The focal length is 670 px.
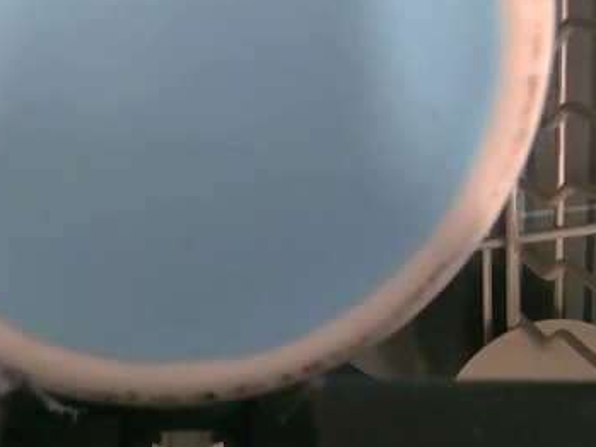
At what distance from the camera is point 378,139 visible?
7.2cm

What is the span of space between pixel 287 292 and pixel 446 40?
0.032m

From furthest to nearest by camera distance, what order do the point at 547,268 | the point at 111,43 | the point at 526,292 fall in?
1. the point at 526,292
2. the point at 547,268
3. the point at 111,43

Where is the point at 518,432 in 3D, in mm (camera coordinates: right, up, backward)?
(11, -10, -35)

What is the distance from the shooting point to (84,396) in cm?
6.6

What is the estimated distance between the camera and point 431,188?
0.074 m

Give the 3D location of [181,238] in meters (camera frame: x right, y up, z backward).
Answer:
(-0.012, -0.001, -0.068)

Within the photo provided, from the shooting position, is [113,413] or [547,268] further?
[547,268]

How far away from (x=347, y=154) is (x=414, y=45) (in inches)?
0.54

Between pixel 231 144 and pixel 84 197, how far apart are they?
1.6 centimetres

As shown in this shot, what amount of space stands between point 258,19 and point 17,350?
4.2 centimetres

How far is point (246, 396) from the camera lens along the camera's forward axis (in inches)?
2.78

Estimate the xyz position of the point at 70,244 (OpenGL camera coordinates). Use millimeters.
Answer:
(-23, -2, -66)

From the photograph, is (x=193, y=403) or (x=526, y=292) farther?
(x=526, y=292)

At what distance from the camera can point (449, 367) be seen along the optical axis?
337 millimetres

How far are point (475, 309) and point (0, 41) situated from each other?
0.963ft

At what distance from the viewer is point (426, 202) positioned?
0.074m

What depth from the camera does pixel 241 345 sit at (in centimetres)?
6.9

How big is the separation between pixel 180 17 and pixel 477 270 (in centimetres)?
27.4

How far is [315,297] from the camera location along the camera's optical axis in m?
0.071

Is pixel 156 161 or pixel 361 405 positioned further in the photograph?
pixel 156 161

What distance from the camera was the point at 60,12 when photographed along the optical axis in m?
0.063

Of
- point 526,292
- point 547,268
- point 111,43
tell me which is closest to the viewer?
point 111,43
